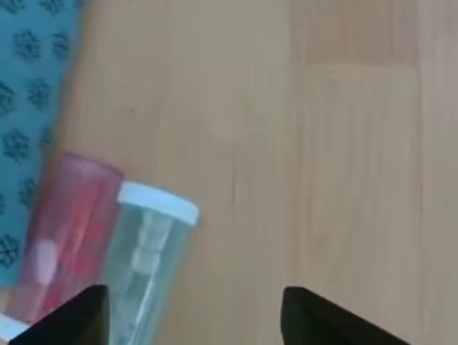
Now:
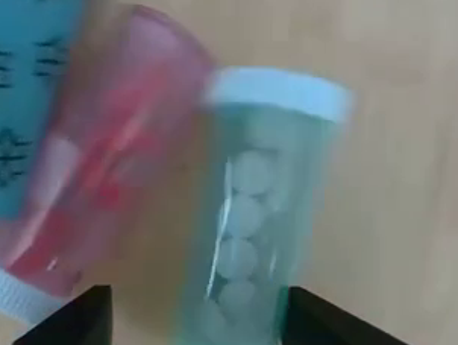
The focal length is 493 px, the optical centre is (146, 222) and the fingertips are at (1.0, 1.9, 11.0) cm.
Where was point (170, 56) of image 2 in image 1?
[97, 179]
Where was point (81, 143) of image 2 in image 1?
[58, 241]
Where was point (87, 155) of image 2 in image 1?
[62, 248]
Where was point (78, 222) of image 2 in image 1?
[67, 289]
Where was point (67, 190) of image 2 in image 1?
[56, 272]
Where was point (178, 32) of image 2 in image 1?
[101, 164]
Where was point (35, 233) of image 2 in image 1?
[42, 300]
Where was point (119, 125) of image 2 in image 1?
[76, 226]
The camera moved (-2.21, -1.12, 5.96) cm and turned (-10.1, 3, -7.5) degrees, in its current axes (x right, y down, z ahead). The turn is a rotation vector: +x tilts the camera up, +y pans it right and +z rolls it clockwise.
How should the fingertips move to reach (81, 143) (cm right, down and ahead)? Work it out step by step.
In image 1: (58, 241)
Lens distortion: small
With the camera's turn undone = (58, 241) rotated by (10.1, -3, 7.5) degrees = (34, 140)
Disparity in x = 34 - 81 = -47 px
Pixels from centre = 34 - 146 = -112 px
Depth = (focal length * move right - pixels from centre * move ahead) / disparity = (493 * (-2.21) - (-112) * 5.96) / (-47) = (-1089.53 - (-667.52)) / (-47) = -422.01 / (-47) = 9.0 cm
Right of the camera = (x - centre x) * depth / focal length = (81 - 146) * 9.0 / 493 = -1.2 cm
Down from the camera = (y - centre y) * depth / focal length = (143 - 222) * 9.0 / 493 = -1.4 cm
From the fingertips = (right, down, depth) - fingertips = (-1.2, -1.4, 9.0) - (1.0, 1.9, 11.0) = (-2.2, -3.3, -2.0) cm
Would the fingertips close on that exact spot? no
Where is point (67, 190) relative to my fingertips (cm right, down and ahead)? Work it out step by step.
In image 1: (56, 272)
Lens distortion: small
With the camera's turn undone = (56, 272) rotated by (10.1, -3, 7.5) degrees = (29, 171)
Disparity in x = 29 - 67 = -38 px
Pixels from centre = 29 - 146 = -117 px
Depth = (focal length * move right - pixels from centre * move ahead) / disparity = (493 * (-2.21) - (-117) * 5.96) / (-38) = (-1089.53 - (-697.32)) / (-38) = -392.21 / (-38) = 10.3 cm
Right of the camera = (x - centre x) * depth / focal length = (67 - 146) * 10.3 / 493 = -1.7 cm
Down from the camera = (y - centre y) * depth / focal length = (190 - 222) * 10.3 / 493 = -0.7 cm
From the fingertips = (right, down, depth) - fingertips = (-1.7, -0.7, 10.3) - (1.0, 1.9, 11.0) = (-2.7, -2.6, -0.7) cm
Would the fingertips close on that exact spot? no
